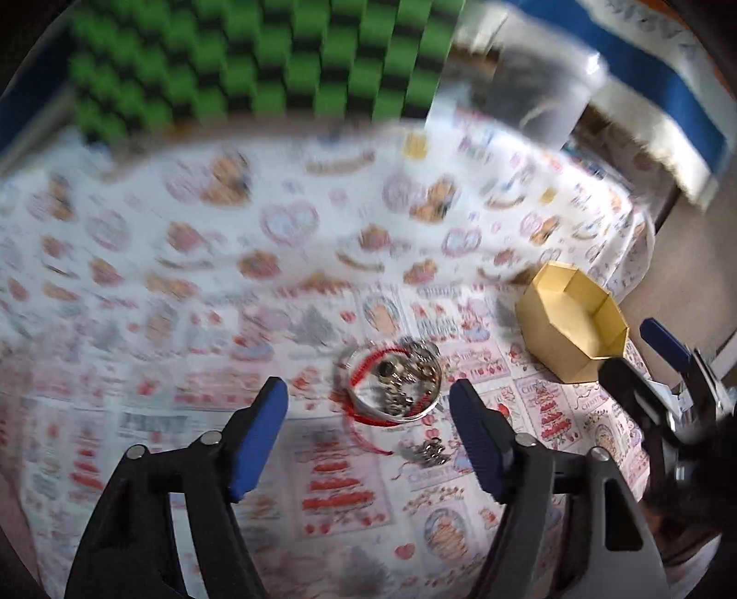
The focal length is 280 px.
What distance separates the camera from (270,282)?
19.2 cm

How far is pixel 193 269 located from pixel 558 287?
1.168 ft

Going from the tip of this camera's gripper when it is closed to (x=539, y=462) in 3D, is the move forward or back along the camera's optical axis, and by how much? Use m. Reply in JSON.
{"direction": "back", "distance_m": 0.073}

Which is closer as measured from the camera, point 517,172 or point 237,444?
point 237,444

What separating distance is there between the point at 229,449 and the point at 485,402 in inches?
7.26

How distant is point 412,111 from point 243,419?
13.5 centimetres

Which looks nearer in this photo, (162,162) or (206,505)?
(206,505)

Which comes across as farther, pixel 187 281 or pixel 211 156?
pixel 187 281

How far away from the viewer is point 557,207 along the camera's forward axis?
0.612ft

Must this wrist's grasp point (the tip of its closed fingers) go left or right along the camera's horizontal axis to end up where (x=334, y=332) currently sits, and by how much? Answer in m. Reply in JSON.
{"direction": "left", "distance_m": 0.024}

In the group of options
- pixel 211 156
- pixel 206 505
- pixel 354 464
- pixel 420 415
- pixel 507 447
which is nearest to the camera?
pixel 206 505

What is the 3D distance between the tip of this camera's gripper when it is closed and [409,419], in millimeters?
66

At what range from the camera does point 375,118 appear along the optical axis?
0.099m

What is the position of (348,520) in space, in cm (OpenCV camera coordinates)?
(-1.0, 12.2, 12.8)

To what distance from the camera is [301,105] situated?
3.46 inches

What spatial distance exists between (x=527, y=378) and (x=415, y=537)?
0.162 metres

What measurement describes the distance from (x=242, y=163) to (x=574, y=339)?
1.095ft

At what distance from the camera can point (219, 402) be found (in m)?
0.156

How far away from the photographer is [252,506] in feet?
0.395

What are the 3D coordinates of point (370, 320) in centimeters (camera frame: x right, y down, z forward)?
(0.3, 1.1, 22.3)

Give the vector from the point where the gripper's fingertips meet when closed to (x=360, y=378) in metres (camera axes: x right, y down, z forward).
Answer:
(-0.004, 0.015, 0.060)

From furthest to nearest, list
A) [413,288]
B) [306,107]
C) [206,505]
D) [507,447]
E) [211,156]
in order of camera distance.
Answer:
[413,288] > [211,156] > [306,107] > [507,447] > [206,505]

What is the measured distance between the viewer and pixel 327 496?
5.33 inches

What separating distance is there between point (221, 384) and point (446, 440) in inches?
6.09

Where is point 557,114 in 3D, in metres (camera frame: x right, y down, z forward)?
(0.144, -0.146, 0.140)

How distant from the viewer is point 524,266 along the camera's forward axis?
0.798 feet

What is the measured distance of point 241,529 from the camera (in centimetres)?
11.0
